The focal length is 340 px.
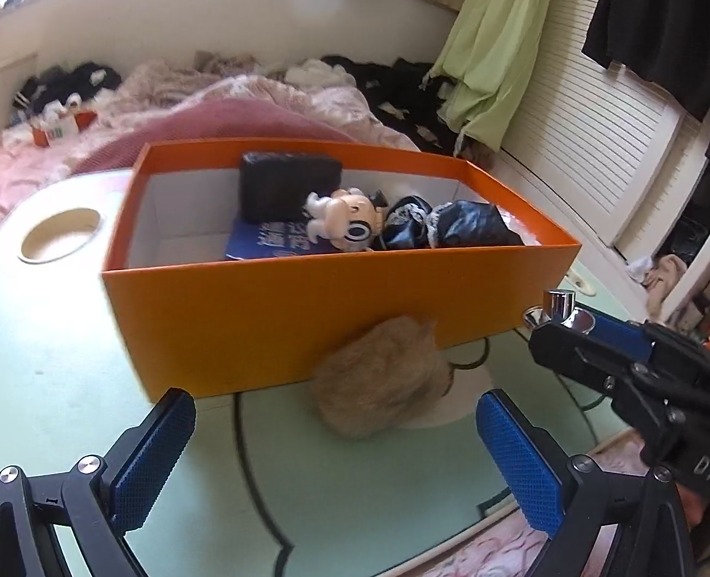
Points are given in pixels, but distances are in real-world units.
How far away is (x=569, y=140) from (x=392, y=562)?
1059 mm

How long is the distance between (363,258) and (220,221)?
0.442ft

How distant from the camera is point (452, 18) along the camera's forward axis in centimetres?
105.5

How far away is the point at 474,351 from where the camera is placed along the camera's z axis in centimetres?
18.0

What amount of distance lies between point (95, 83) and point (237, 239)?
3.971 feet

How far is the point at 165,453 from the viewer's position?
7.7 centimetres

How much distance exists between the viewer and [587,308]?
0.137 m

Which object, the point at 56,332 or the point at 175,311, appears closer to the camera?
the point at 175,311

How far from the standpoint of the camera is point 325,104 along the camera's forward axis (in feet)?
2.126

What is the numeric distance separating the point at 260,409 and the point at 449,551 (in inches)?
3.76

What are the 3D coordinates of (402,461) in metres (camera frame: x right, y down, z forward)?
(0.020, 0.070, 0.122)

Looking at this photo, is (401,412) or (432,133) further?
(432,133)

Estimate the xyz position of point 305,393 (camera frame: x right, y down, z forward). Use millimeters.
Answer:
(-21, 45, 137)

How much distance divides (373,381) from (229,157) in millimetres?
150

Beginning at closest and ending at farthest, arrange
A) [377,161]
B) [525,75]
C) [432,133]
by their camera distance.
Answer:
[377,161], [525,75], [432,133]

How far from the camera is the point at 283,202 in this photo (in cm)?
18.2

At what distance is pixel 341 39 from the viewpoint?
1.059m

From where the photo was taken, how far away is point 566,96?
2.401 feet

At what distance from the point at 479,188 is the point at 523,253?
0.125 meters

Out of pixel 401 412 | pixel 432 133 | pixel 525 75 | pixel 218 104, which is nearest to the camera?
pixel 401 412

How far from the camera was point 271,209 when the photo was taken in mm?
182

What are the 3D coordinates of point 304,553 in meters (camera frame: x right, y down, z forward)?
(-0.016, 0.089, 0.086)

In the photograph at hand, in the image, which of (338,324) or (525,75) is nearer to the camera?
(338,324)
